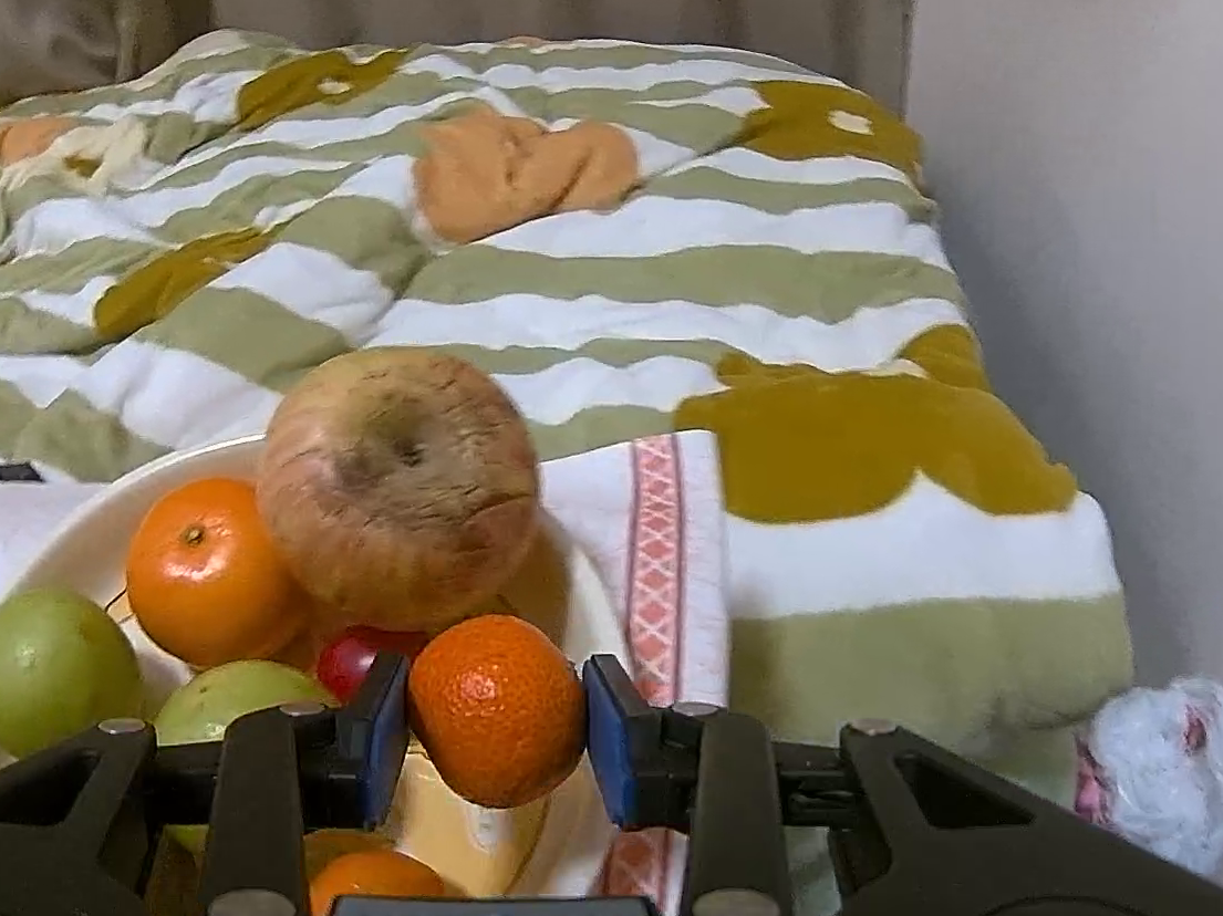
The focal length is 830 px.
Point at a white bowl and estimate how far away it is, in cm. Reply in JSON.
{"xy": [68, 540], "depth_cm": 24.7}
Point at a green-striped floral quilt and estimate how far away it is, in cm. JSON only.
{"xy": [482, 261], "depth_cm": 71.1}
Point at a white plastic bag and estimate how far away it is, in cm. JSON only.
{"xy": [1164, 768], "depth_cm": 40.0}
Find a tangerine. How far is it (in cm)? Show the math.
Location: (497, 709)
Endpoints: (450, 628), (549, 793)
Size in pixels = sqrt((549 - 450)^2 + (793 - 628)^2) = 192 px
Real size: about 3.1 cm
Distance from the camera = focal length * real size / size in pixels = 830 * 3.1 / 192 = 13.4 cm
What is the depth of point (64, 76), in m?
1.16
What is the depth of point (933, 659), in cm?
33.5
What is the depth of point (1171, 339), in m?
0.48
